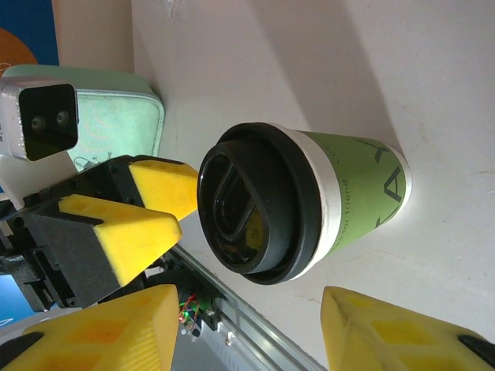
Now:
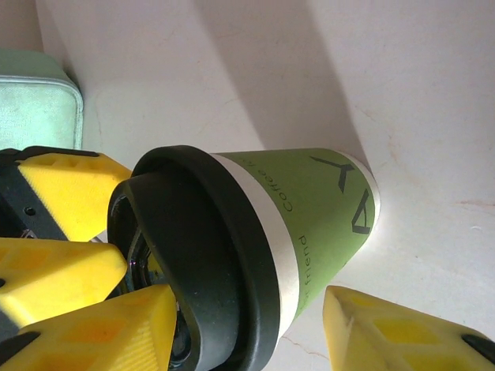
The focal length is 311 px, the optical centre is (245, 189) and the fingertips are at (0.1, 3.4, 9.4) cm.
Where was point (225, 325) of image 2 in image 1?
[284, 225]
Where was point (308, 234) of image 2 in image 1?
[349, 181]
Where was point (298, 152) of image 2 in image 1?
[345, 136]
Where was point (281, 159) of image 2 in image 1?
[331, 135]
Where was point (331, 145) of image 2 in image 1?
[371, 136]
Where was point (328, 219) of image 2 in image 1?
[365, 176]
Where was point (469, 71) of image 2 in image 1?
[483, 68]
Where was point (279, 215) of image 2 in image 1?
[330, 163]
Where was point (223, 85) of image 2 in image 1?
[285, 93]
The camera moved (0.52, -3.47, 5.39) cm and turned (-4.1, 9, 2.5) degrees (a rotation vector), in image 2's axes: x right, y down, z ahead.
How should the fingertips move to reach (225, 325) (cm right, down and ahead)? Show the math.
In image 1: (284, 225)
Lens distortion: small
Without the rotation = (284, 225) rotated by (4.1, -9, -2.5) degrees = (236, 202)
Disparity in y = 202 - 325 = -123 px
Pixels from centre = 202 - 189 = 13 px
Depth = (focal length * move down - pixels from centre * move ahead) / disparity = (311 * (-3.47) - 13 * 5.39) / (-123) = (-1079.17 - 70.07) / (-123) = -1149.24 / (-123) = 9.3 cm
Right of the camera = (x - centre x) * depth / focal length = (225 - 245) * 9.3 / 311 = -0.6 cm
Down from the camera = (y - centre y) * depth / focal length = (325 - 189) * 9.3 / 311 = 4.1 cm
Offset = (right, down, depth) - fingertips = (-0.6, 4.1, 9.3) - (0.1, 3.4, 9.4) = (-0.7, 0.7, -0.1) cm
Is that point where the fingertips would close? yes
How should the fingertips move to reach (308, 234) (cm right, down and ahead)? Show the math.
In image 1: (349, 181)
Lens distortion: small
Without the rotation = (349, 181) rotated by (4.1, -9, -2.5) degrees = (296, 156)
Disparity in y = 156 - 234 = -78 px
Pixels from centre = 156 - 189 = -33 px
Depth = (focal length * move down - pixels from centre * move ahead) / disparity = (311 * (-3.47) - (-33) * 5.39) / (-78) = (-1079.17 - (-177.87)) / (-78) = -901.3 / (-78) = 11.6 cm
Right of the camera = (x - centre x) * depth / focal length = (308 - 245) * 11.6 / 311 = 2.3 cm
Down from the camera = (y - centre y) * depth / focal length = (234 - 189) * 11.6 / 311 = 1.7 cm
Offset = (right, down, depth) - fingertips = (2.3, 1.7, 11.6) - (0.1, 3.4, 9.4) = (2.2, -1.7, 2.2) cm
Is that point where the fingertips would close? no
